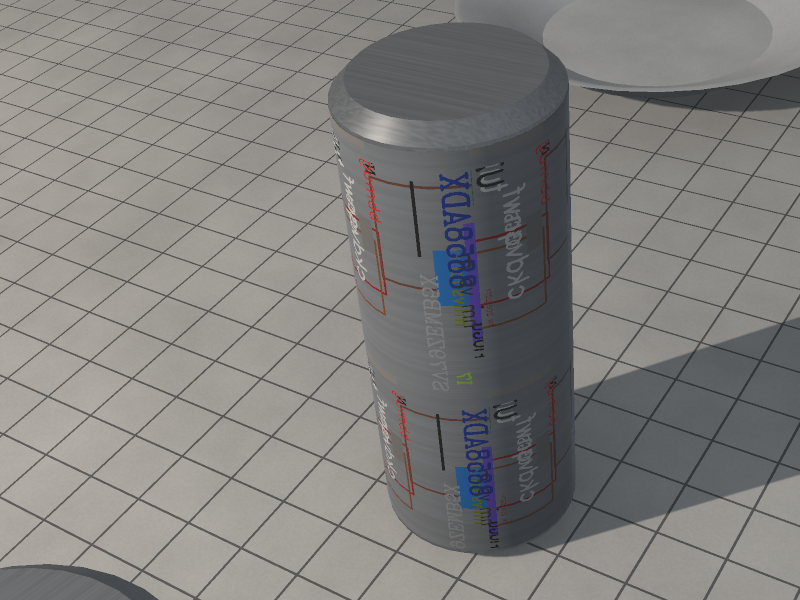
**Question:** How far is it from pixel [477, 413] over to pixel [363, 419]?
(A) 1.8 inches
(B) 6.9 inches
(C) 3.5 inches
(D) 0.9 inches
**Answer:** C

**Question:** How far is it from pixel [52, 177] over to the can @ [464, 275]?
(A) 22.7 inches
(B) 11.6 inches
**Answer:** B

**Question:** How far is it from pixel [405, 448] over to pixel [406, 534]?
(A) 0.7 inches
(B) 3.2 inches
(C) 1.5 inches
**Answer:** C

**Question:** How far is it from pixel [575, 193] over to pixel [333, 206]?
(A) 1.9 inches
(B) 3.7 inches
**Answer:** B

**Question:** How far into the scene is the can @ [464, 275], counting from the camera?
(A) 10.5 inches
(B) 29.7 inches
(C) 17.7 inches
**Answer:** A

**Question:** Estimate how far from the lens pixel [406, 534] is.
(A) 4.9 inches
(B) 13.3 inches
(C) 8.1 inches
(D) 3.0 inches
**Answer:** B

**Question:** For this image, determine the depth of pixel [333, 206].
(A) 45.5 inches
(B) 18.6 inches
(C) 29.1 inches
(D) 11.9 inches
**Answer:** B

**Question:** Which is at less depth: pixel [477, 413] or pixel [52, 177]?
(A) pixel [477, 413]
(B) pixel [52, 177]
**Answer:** A

